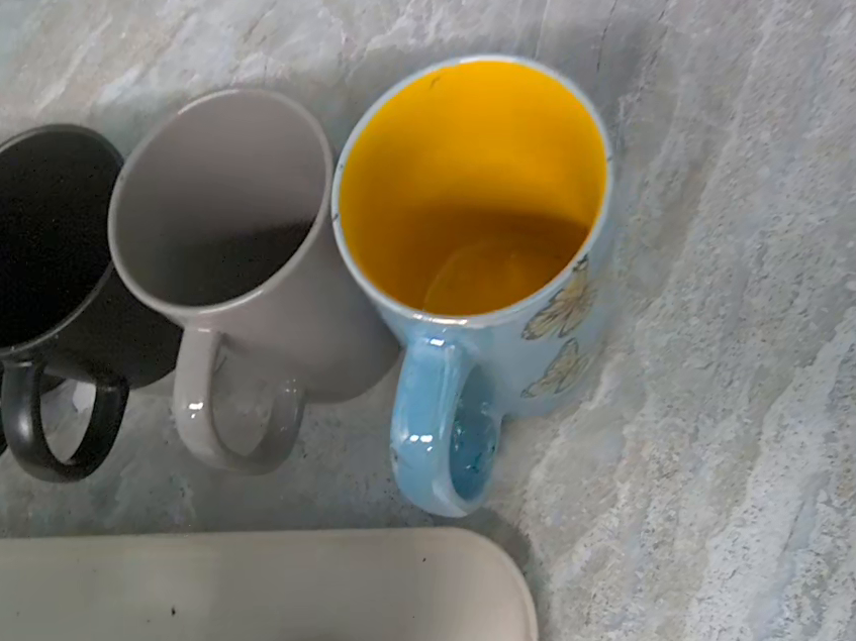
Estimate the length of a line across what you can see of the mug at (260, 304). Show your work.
True size ≈ 11.9 cm
Opposite edges: (185, 107), (302, 413)
Apparent size = √((302 − 185)² + (413 − 107)²) = 328 px
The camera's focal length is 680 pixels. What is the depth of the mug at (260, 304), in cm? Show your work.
Distance = focal length × true size / apparent size = 680 × 11.9 / 328 = 24.7 cm
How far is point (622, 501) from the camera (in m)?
0.270
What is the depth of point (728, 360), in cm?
27.8
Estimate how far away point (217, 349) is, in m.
0.221
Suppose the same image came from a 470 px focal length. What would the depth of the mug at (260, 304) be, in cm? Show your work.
Distance = focal length × true size / apparent size = 470 × 11.9 / 328 = 17.1 cm
